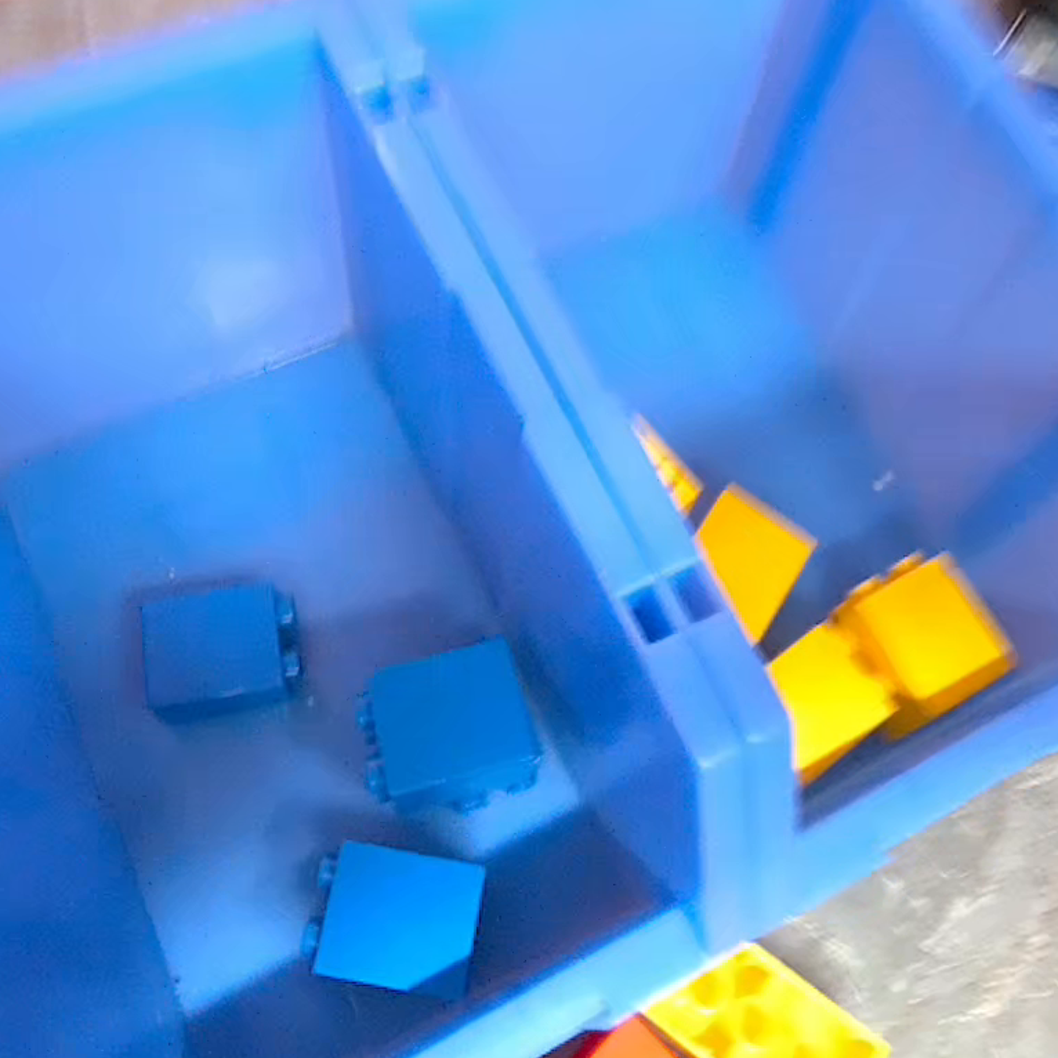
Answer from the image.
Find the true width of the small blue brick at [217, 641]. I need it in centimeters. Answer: 4.4 centimeters
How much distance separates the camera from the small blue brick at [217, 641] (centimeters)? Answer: 27.4 centimeters
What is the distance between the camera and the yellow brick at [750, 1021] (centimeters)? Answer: 25.4 centimeters
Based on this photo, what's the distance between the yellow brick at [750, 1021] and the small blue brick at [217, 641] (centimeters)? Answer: 18.2 centimeters
